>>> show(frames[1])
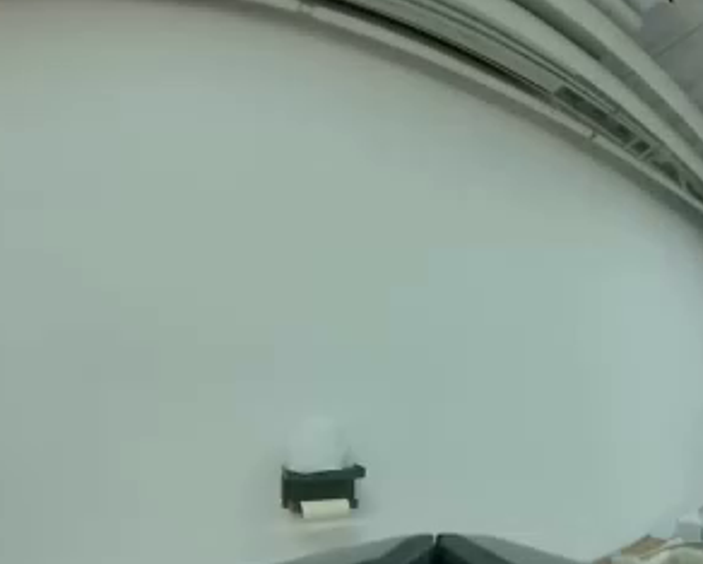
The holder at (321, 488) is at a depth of 67 centimetres.
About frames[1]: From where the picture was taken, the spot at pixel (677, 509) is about 102 centimetres away.
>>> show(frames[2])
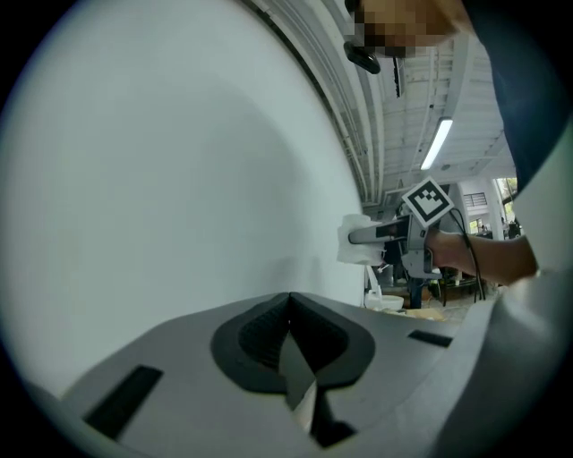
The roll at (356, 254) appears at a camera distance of 24 centimetres.
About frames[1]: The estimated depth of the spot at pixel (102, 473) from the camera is 62 centimetres.
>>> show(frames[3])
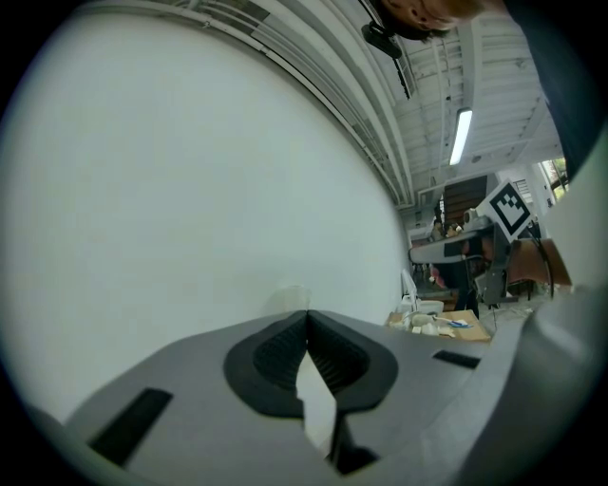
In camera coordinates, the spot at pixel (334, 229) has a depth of 66 centimetres.
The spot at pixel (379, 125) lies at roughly 105 centimetres from the camera.
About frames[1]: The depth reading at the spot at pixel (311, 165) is 101 centimetres.
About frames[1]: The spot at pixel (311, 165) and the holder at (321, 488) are 81 centimetres apart.
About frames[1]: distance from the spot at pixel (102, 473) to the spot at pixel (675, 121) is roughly 248 centimetres
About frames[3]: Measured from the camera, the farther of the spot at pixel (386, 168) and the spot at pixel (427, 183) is the spot at pixel (427, 183).
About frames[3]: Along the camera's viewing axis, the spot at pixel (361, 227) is 95 centimetres out.
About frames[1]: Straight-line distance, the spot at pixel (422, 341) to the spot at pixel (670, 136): 158 centimetres.
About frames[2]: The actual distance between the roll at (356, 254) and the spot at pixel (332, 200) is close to 41 centimetres.
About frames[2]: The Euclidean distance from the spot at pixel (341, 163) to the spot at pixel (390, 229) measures 108 centimetres.
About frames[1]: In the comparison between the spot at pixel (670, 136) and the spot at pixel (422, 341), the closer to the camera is the spot at pixel (422, 341).
